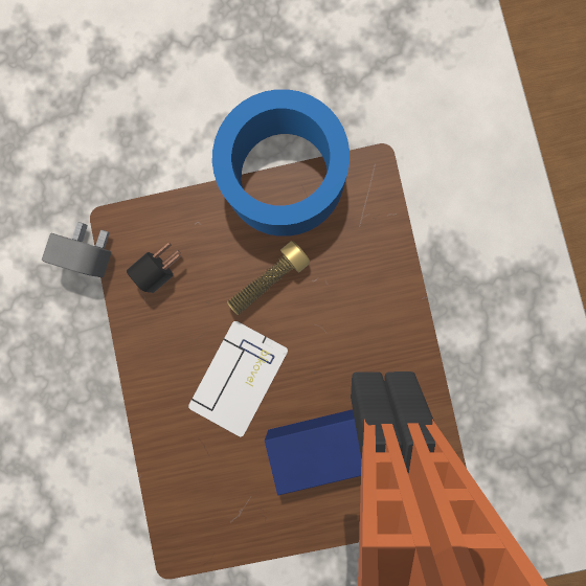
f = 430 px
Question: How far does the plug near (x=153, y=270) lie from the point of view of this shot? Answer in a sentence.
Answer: From where the picture was taken, the plug near (x=153, y=270) is about 347 millimeters away.

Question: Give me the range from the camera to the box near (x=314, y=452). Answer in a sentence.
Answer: Along the camera's viewing axis, the box near (x=314, y=452) is 334 millimeters out.

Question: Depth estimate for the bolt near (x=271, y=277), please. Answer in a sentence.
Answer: By my estimate, the bolt near (x=271, y=277) is 356 millimeters from the camera.

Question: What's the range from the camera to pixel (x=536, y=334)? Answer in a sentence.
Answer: From where the picture was taken, pixel (x=536, y=334) is about 363 millimeters away.

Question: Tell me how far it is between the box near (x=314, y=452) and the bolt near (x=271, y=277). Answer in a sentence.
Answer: Going straight from the box near (x=314, y=452) to the bolt near (x=271, y=277) covers 143 millimeters.

